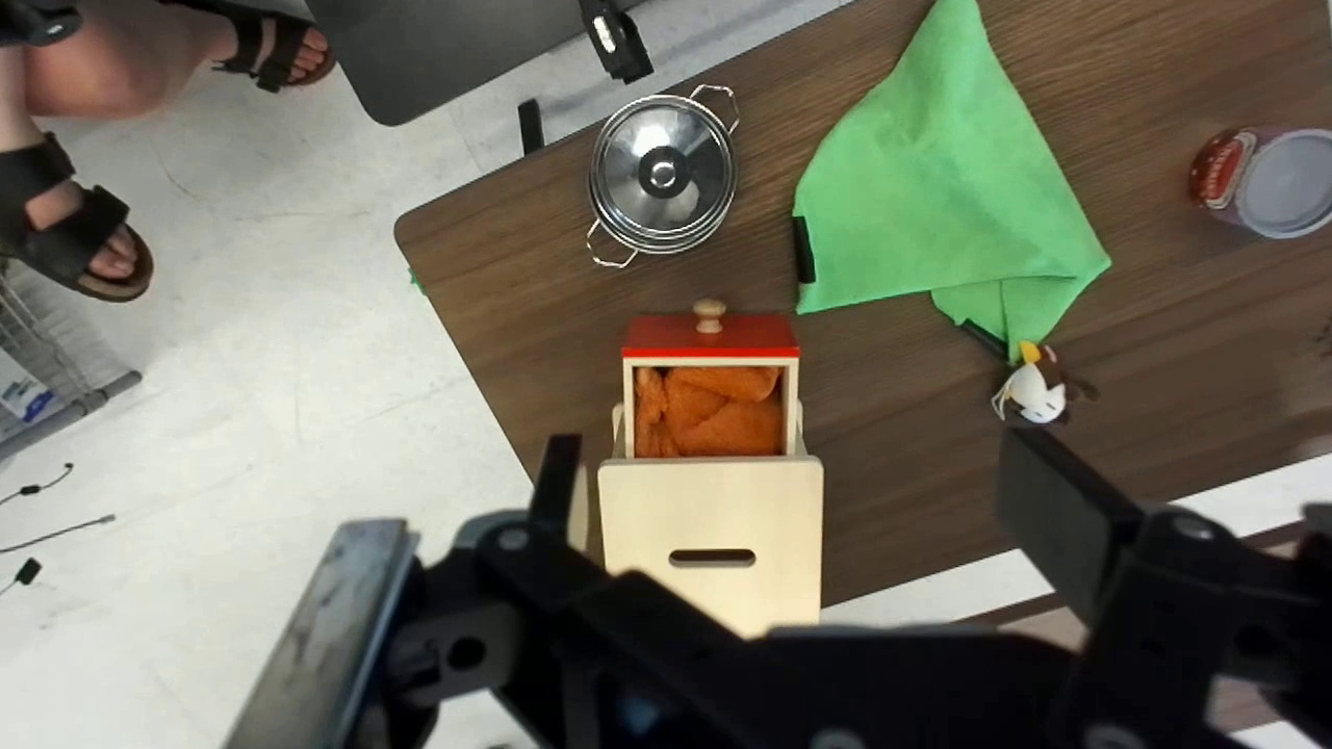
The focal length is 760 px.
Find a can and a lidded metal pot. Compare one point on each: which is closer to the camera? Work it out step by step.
Can: pixel (1275, 182), depth ≈ 46.4 cm
Lidded metal pot: pixel (663, 177), depth ≈ 52.4 cm
Compare the depths: 46.4 < 52.4
Closer: can
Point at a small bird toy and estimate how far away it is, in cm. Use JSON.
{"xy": [1034, 390], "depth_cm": 52.2}
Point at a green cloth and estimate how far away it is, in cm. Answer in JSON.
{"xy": [938, 197], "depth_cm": 50.3}
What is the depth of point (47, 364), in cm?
139.5
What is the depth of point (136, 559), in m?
1.668
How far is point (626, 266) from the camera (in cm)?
57.3
